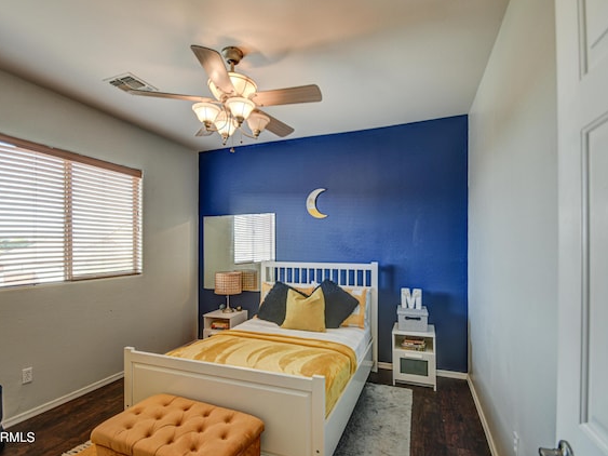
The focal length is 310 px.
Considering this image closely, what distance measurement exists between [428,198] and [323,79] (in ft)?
5.66

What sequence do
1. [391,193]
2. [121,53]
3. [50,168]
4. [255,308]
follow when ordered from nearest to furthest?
[121,53] < [50,168] < [391,193] < [255,308]

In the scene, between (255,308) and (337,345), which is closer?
(337,345)

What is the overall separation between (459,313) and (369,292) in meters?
0.93

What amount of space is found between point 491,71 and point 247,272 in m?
3.33

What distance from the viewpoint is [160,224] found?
382 cm

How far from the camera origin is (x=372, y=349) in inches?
134

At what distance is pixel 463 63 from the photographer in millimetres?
2260

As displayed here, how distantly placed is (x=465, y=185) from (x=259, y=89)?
7.47ft

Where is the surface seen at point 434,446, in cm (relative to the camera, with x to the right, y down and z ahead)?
(91, 152, 214)

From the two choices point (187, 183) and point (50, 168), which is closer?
point (50, 168)

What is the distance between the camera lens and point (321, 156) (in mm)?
3832

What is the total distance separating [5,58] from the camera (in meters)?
2.20

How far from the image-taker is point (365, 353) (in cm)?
291

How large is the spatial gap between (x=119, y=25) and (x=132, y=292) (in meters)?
2.58

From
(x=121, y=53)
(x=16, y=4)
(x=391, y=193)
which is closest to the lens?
(x=16, y=4)

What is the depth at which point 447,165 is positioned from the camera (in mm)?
3299

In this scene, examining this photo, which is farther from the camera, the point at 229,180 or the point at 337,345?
the point at 229,180

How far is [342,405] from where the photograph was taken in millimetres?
2111

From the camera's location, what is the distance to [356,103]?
2.92 metres

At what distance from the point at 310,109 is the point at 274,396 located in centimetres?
251

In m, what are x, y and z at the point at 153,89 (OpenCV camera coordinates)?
(-1.26, -1.17, 2.59)

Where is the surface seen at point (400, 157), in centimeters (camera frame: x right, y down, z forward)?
(109, -80, 349)
